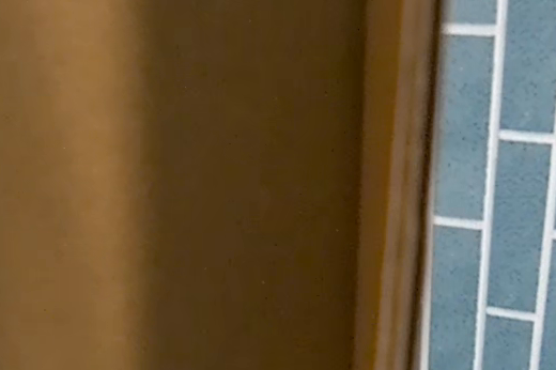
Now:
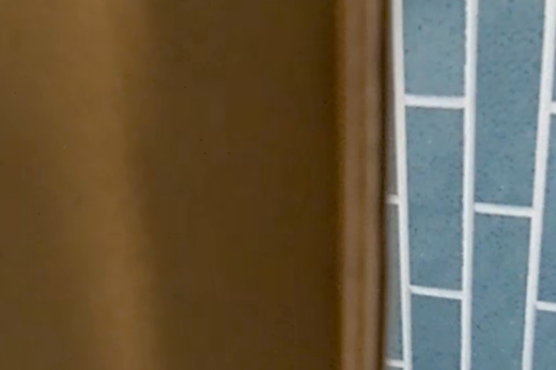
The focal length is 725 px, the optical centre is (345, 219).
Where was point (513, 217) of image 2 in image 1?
[519, 320]
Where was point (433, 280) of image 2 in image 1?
[448, 369]
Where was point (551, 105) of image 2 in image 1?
[553, 232]
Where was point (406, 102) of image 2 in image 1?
[434, 221]
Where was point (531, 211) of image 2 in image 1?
[534, 316]
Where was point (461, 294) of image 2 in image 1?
out of view
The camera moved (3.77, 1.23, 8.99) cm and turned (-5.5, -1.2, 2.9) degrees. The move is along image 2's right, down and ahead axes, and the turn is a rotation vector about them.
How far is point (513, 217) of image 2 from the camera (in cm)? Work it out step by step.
In image 1: (519, 320)
Lens distortion: small, but non-square pixels can throw off triangulation
Depth ≈ 44.2 cm
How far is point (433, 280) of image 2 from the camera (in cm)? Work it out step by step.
In image 1: (448, 369)
Lens distortion: small, but non-square pixels can throw off triangulation
Depth ≈ 48.0 cm
